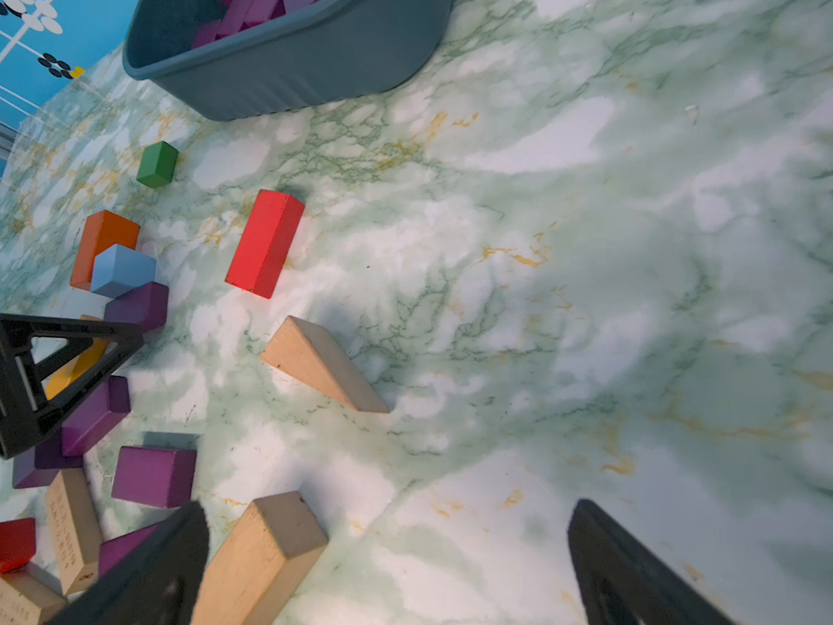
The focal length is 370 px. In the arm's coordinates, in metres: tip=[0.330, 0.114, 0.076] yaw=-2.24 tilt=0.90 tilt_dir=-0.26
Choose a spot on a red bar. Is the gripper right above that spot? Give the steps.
Red bar: at (265, 244)
Spot straight below the gripper: (454, 496)
Error right in the image ≈ -0.101 m
Error up in the image ≈ 0.124 m
Image right, in the arm's axes = (cos(yaw), sin(yaw)) = (cos(-2.24), sin(-2.24)) = (-0.620, -0.784)
Image up, in the arm's axes = (-sin(yaw), cos(yaw)) = (0.784, -0.620)
Move = error right × image right + error up × image up = -0.101 × (-0.620, -0.784) + 0.124 × (0.784, -0.620) = (0.160, 0.002) m
Goal = tip + move = (0.330, 0.114) + (0.160, 0.002) = (0.490, 0.116) m
Length of the move = √(0.160² + 0.002²) = 0.160 m
Lined up (within 0.02 m)? 0.160 ≥ 0.02, so no
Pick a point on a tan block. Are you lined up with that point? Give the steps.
Tan block: at (256, 567)
Spot straight below the gripper: (454, 496)
Error right in the image ≈ -0.076 m
Error up in the image ≈ -0.025 m
Image right, in the arm's axes = (cos(yaw), sin(yaw)) = (cos(-2.24), sin(-2.24)) = (-0.620, -0.784)
Image up, in the arm's axes = (-sin(yaw), cos(yaw)) = (0.784, -0.620)
Move = error right × image right + error up × image up = -0.076 × (-0.620, -0.784) + (-0.025) × (0.784, -0.620) = (0.028, 0.075) m
Goal = tip + move = (0.330, 0.114) + (0.028, 0.075) = (0.358, 0.189) m
Length of the move = √(0.028² + 0.075²) = 0.080 m
Lined up (within 0.02 m)? 0.080 ≥ 0.02, so no
